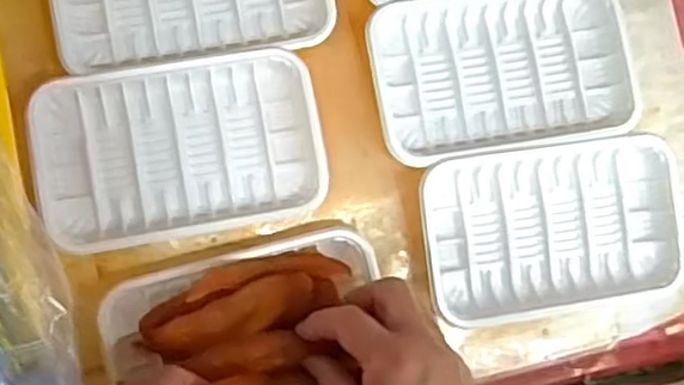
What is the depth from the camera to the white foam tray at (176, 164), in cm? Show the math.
Edge pixels: (31, 173), (320, 126)
Actual span across the view ≈ 18.2 cm
Span in the image = √((320 − 31)² + (173 − 126)²) = 293 px
Focal length ≈ 770 px
Depth = focal length × actual span / span in the image = 770 × 18.2 / 293 = 47.8 cm
